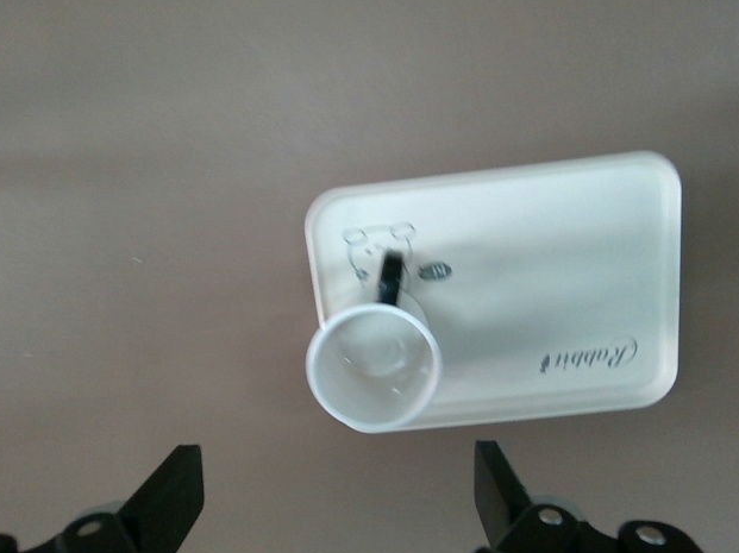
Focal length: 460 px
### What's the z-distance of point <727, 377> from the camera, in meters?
The depth is 0.41 meters.

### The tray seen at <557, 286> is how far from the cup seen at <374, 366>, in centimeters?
Best guess: 17 centimeters.

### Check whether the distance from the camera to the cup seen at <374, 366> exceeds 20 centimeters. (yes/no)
Yes

